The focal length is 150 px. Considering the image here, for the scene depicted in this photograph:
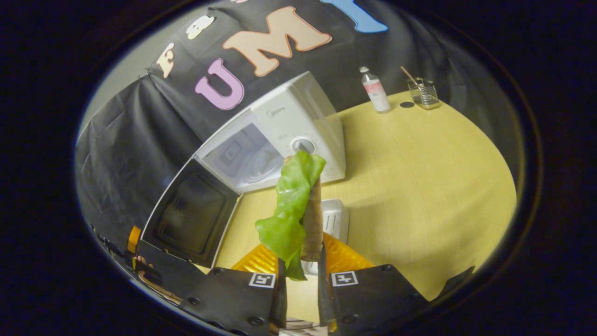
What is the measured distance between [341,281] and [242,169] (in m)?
0.574

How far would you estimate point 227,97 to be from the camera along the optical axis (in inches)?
24.10

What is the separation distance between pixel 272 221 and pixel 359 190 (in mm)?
244

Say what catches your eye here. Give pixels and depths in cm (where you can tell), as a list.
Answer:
- glass holder (423, 93)
- wooden table (420, 186): 20.7 cm
- bottle (375, 90): 36.2 cm
- white microwave (298, 125): 24.6 cm
- bread slice (314, 219): 10.5 cm
- green lettuce leaf (291, 200): 9.8 cm

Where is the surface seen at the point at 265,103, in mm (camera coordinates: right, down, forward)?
(-55, -125, 219)

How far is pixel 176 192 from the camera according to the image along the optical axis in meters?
0.326

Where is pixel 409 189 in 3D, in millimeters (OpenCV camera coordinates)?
(203, 38, 220)

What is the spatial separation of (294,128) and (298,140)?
1.14 inches

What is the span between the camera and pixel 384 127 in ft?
1.216

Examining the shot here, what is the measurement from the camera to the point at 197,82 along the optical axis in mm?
536

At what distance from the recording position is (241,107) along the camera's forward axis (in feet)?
2.153

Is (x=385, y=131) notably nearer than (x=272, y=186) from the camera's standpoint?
Yes

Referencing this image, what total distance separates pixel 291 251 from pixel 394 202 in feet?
0.731

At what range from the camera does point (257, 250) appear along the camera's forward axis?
0.095 metres

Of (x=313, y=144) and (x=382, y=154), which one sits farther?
(x=382, y=154)

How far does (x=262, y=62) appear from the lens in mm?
444

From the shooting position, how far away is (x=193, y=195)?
380 millimetres

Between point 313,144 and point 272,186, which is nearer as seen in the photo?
point 313,144
